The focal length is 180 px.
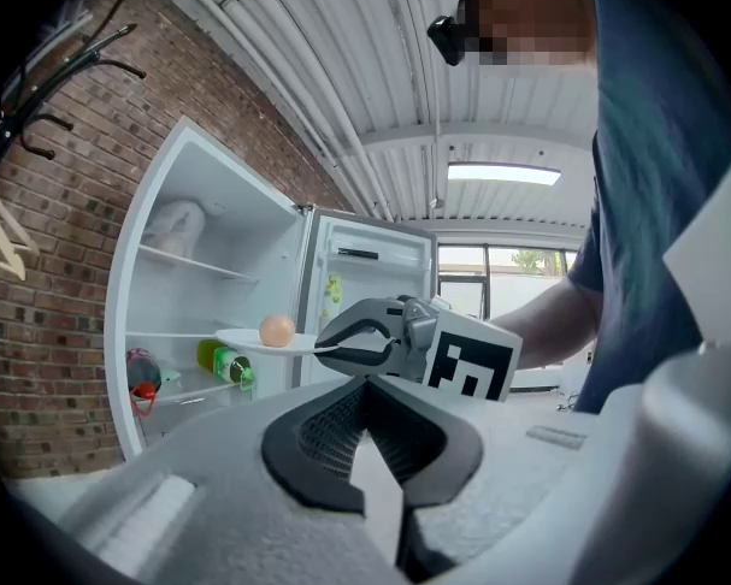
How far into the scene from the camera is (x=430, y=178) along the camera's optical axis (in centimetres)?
215.8

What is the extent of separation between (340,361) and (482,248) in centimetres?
398.9

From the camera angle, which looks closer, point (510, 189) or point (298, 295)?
point (298, 295)

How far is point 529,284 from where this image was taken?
286.4 centimetres

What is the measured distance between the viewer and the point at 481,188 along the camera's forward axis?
2.146m

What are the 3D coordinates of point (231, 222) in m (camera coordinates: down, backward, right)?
(-0.267, -0.583, -0.514)

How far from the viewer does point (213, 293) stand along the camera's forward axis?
67.6 cm

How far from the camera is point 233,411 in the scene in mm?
62

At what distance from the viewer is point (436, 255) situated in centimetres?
68.5

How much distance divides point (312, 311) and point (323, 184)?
1.821 metres

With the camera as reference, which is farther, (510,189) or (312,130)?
(510,189)

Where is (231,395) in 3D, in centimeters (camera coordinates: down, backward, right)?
(34.3, -48.3, -44.4)

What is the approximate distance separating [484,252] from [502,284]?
0.745 metres

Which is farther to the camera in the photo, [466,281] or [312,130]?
[466,281]

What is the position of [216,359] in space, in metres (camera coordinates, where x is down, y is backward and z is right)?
(0.235, -0.518, -0.522)

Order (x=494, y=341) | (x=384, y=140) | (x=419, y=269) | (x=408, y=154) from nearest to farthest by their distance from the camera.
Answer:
(x=494, y=341)
(x=419, y=269)
(x=384, y=140)
(x=408, y=154)

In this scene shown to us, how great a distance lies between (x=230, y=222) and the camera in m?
0.584

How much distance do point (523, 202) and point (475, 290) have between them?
180.1 cm

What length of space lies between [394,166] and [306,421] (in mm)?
2612

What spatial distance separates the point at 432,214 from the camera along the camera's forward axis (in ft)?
9.878

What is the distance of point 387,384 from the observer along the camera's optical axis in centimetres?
9.3

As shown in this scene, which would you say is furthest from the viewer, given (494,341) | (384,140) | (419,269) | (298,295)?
(384,140)

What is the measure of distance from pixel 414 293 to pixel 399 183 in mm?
2345
